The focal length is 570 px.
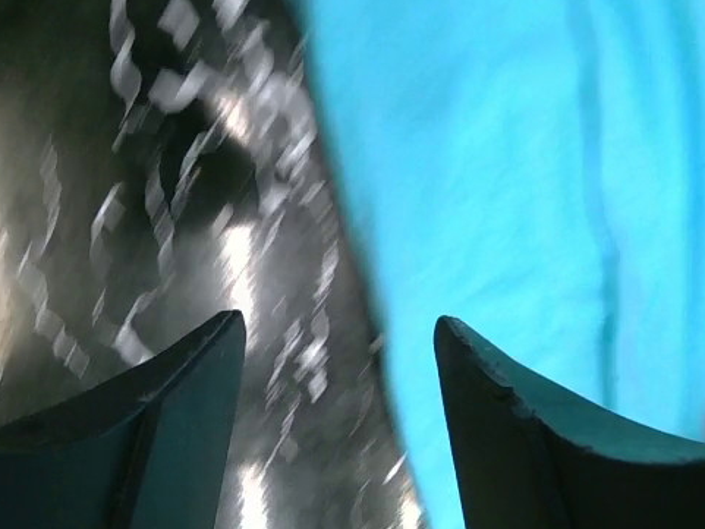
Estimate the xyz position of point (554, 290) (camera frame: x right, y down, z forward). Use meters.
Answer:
(0.098, 0.013, 0.277)

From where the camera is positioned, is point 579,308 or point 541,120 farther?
point 579,308

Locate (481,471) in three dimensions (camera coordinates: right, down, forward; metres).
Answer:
(0.024, 0.038, 0.106)

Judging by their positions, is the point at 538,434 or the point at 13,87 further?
the point at 13,87

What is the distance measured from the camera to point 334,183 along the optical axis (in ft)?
0.716

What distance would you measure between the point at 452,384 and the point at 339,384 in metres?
0.125

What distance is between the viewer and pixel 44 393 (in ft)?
0.670

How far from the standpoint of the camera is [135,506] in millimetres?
75

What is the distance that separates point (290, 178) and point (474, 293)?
0.102m

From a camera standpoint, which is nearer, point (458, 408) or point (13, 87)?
point (458, 408)

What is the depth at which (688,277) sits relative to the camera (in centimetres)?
31.2

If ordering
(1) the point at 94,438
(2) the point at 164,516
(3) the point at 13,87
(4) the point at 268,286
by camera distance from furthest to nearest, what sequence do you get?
(4) the point at 268,286
(3) the point at 13,87
(2) the point at 164,516
(1) the point at 94,438

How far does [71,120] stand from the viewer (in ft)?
0.582

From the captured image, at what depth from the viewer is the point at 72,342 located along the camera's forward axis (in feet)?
0.662

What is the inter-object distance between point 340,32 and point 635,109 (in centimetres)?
14.4

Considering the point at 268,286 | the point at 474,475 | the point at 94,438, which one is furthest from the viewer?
the point at 268,286

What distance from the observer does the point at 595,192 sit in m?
0.264

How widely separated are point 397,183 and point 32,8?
135mm

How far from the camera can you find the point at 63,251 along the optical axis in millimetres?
190

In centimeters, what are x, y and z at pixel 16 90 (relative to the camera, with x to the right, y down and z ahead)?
(-10.1, -5.3, 16.9)

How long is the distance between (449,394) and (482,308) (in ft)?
0.436

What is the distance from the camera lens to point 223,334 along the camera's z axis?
0.409 feet

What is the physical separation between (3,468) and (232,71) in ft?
0.544
